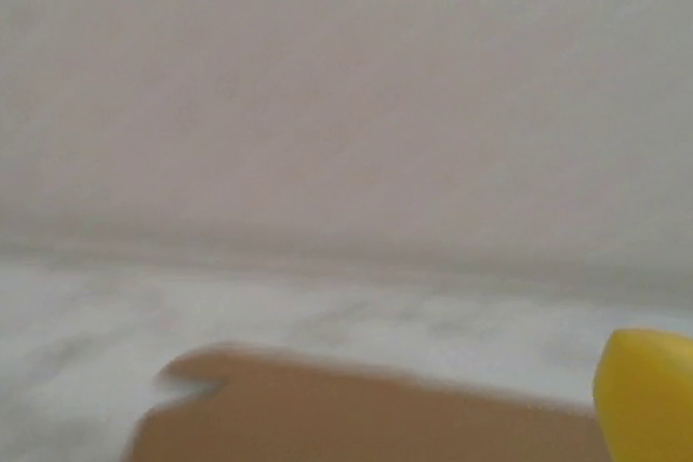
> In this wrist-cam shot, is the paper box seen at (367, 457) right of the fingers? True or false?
true
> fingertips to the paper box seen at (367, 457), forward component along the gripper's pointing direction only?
7 inches
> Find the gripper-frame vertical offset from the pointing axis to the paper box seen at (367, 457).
11 inches down
